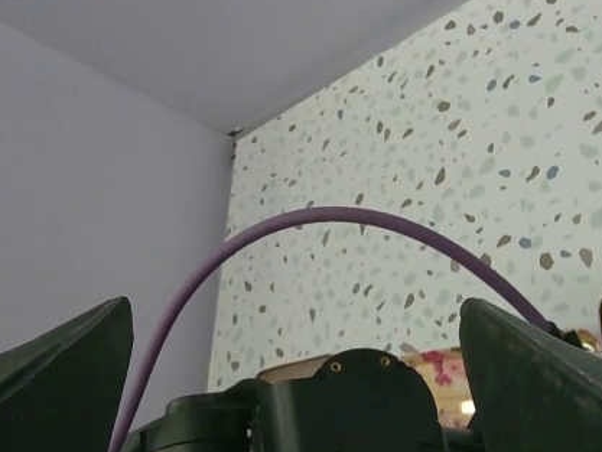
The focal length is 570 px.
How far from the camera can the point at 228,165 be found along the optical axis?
3.978 feet

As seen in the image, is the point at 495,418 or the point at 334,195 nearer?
the point at 495,418

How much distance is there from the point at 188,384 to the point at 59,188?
40.5 centimetres

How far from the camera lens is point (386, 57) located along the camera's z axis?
0.886 metres

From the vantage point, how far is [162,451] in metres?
0.276

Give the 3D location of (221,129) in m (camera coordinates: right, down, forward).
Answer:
(-0.167, -0.203, 1.204)

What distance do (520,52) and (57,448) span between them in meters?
0.714

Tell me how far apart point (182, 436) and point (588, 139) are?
0.516 m

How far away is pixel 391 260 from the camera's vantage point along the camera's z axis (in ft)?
2.449

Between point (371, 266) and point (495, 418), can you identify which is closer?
point (495, 418)

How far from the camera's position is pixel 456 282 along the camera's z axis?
66.0cm

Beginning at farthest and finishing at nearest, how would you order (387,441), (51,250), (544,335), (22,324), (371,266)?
1. (51,250)
2. (22,324)
3. (371,266)
4. (387,441)
5. (544,335)

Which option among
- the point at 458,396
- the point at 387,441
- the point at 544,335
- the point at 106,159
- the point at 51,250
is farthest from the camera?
the point at 106,159

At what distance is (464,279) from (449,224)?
7.5cm

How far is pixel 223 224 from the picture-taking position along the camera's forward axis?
114.8 centimetres

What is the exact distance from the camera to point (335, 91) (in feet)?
3.151

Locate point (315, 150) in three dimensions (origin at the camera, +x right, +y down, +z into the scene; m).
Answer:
(0.024, -0.124, 0.952)

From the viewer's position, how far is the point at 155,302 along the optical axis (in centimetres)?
100.9

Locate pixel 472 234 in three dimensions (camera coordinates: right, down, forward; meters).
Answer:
(0.201, 0.010, 0.665)

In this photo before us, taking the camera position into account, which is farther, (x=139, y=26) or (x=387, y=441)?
(x=139, y=26)

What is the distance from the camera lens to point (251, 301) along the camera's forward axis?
3.137 ft

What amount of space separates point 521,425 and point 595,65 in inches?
24.12

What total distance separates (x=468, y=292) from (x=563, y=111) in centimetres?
22.4
